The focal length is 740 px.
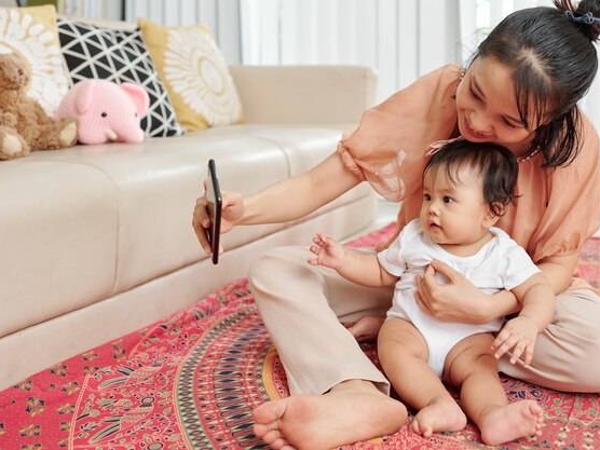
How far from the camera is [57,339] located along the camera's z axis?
141 cm

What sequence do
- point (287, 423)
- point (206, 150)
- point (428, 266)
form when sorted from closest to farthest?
point (287, 423) → point (428, 266) → point (206, 150)

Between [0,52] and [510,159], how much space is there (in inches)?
54.3

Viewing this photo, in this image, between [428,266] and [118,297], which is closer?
[428,266]

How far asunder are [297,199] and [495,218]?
1.15ft

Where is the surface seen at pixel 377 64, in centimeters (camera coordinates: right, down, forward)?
(37, -77, 353)

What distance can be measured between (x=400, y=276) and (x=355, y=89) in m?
1.59

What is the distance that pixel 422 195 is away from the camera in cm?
138

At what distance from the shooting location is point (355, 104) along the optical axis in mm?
2792

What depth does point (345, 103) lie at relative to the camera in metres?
2.80

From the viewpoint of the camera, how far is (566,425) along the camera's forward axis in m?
1.15

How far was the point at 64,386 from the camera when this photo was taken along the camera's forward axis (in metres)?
1.32

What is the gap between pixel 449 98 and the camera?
1.30 meters

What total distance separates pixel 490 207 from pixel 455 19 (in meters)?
2.36

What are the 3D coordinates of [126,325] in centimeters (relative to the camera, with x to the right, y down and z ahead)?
(-37, 21, 159)

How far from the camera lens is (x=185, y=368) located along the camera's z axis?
1396mm

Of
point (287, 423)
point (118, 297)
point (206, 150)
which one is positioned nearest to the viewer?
point (287, 423)

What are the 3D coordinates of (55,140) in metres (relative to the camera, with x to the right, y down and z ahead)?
(-0.62, -0.21, 1.89)

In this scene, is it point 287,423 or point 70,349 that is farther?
point 70,349

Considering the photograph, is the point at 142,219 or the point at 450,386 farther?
the point at 142,219

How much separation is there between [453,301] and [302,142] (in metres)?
1.19

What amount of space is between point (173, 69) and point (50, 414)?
5.29 feet

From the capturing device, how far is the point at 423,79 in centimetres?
135
